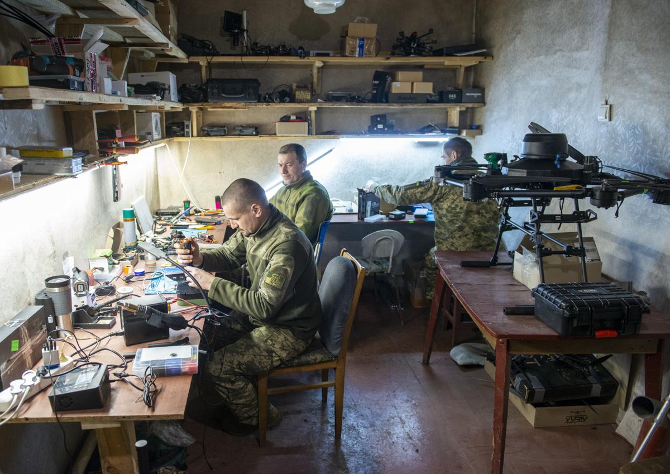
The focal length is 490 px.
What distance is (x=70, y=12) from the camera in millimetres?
2297

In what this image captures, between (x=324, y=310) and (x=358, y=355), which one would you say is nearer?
(x=324, y=310)

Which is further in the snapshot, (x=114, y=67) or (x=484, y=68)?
(x=484, y=68)

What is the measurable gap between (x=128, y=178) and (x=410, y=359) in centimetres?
252

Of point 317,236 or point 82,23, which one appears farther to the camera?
point 317,236

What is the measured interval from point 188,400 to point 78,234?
1.16m

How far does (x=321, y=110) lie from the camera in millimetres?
4922

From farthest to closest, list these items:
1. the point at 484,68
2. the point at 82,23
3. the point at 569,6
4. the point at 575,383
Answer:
the point at 484,68, the point at 569,6, the point at 575,383, the point at 82,23

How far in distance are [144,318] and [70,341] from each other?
0.33m

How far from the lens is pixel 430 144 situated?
5.11 m

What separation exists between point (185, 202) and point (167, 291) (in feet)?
7.54

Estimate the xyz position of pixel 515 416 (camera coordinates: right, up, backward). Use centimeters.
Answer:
(107, -106, -287)

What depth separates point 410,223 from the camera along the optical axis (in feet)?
15.0

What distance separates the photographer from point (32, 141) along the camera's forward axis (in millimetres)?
2160

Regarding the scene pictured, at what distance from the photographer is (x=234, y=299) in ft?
7.44

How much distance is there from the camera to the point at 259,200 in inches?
95.0

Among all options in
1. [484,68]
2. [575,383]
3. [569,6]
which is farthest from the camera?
[484,68]

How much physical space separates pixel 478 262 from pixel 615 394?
109 centimetres

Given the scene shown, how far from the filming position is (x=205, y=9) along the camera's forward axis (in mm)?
4535

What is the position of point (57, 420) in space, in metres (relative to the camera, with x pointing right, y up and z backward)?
(-0.87, -0.57, -1.52)

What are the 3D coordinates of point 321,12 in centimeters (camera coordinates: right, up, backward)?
(-10, 165, -356)

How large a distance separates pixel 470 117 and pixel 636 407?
3766 mm

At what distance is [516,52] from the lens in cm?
411
